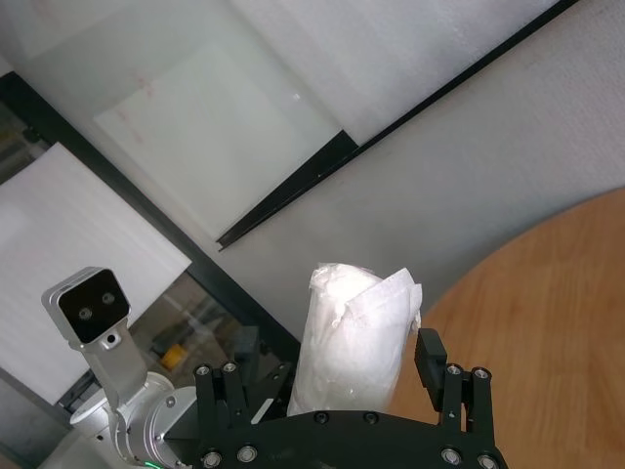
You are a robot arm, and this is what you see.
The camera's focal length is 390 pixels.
what depth is point (x=45, y=162) at
Answer:
~2005 mm
Can you tell how far the sandbag located at (x=355, y=326) is from the camera?
Answer:
~140 mm
Point (x=269, y=274) — depth?
Answer:
~1774 mm
Quick one: depth of point (x=521, y=32)?
Answer:
~419 mm
distance camera point (x=406, y=359)
Answer:
~570 mm
